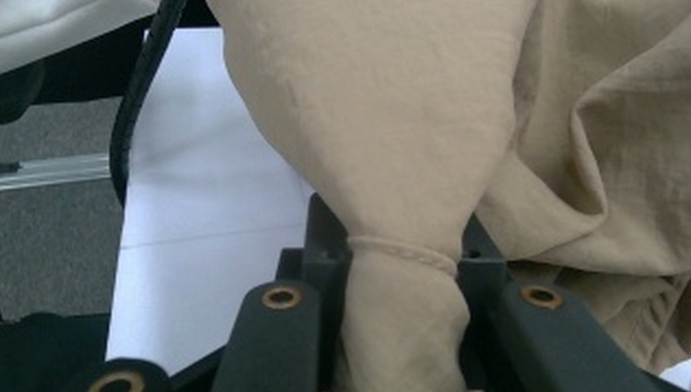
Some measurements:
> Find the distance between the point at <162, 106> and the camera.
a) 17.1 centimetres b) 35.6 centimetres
b)
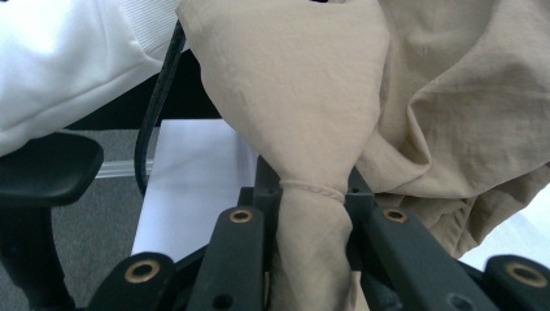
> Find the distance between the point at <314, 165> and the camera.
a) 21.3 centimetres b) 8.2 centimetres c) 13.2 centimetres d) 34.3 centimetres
b)
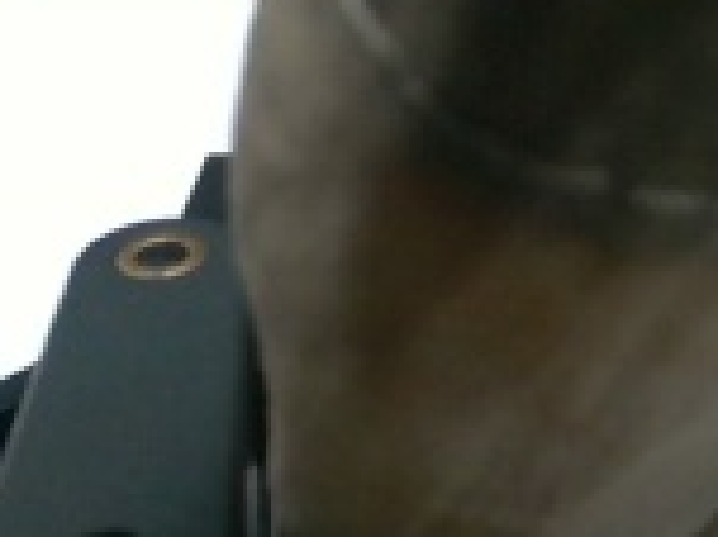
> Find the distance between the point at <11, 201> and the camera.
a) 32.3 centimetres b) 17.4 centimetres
a)
